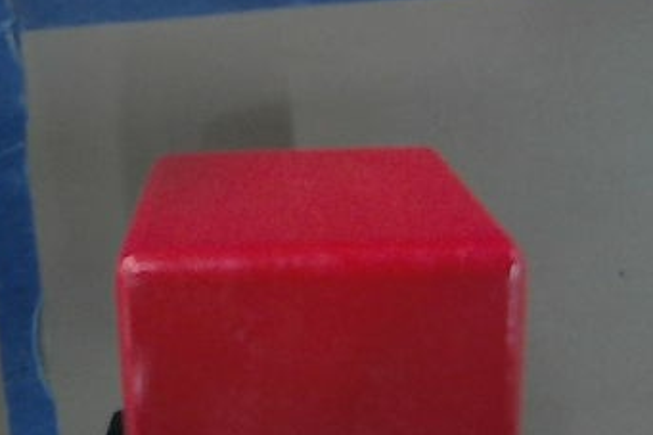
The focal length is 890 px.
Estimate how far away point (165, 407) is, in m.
0.116
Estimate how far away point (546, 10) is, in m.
0.169
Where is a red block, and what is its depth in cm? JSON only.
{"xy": [324, 301], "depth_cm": 11.3}
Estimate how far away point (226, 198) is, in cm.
13.3
